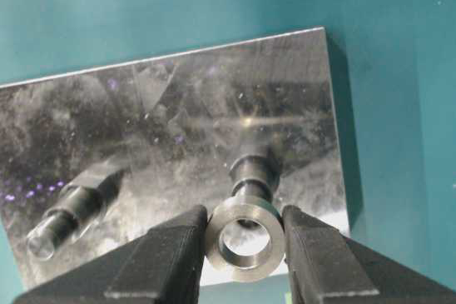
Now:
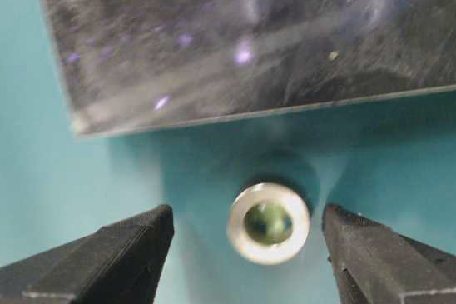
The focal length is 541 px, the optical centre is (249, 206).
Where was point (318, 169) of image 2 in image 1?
out of view
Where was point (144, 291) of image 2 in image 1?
on the gripper
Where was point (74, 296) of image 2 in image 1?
on the gripper
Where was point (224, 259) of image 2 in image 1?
out of view
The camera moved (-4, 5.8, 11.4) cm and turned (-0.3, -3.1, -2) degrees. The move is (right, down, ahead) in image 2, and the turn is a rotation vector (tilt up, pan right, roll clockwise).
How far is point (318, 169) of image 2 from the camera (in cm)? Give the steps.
Match in image 1: out of view, so can't triangulate
Depth by eye ≈ 16.1 cm
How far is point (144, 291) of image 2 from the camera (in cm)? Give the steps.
Match in image 1: it moves with the camera, so can't triangulate
Depth by eye ≈ 13.2 cm
